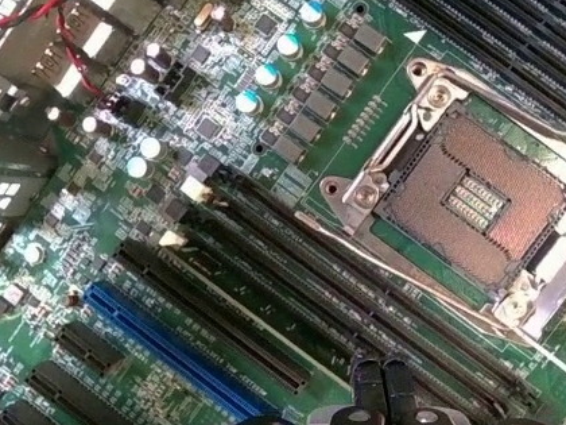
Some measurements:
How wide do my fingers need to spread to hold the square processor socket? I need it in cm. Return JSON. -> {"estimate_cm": 5.9}
